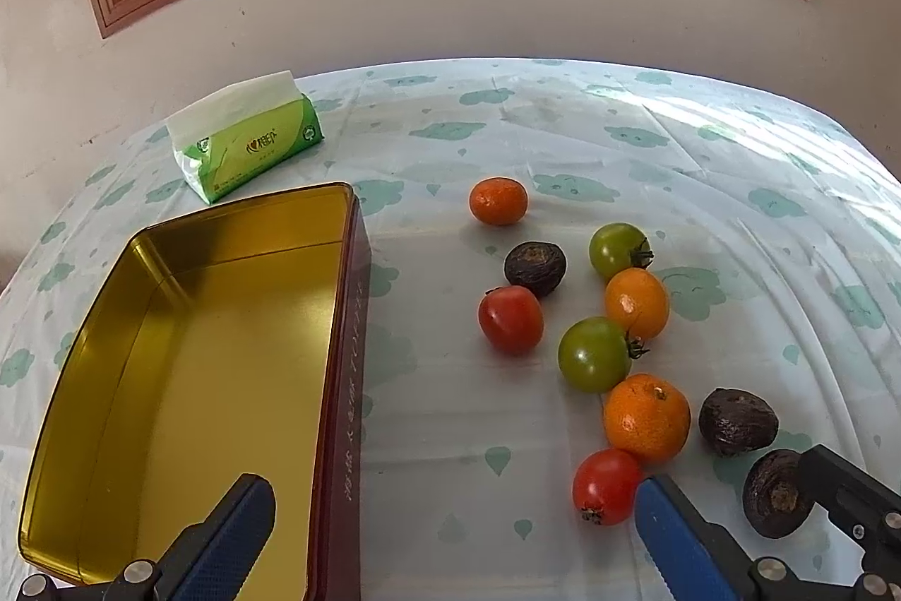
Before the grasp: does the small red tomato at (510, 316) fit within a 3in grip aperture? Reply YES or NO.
YES.
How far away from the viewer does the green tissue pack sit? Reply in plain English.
Seen from the camera, the green tissue pack lies at a depth of 12.9in.
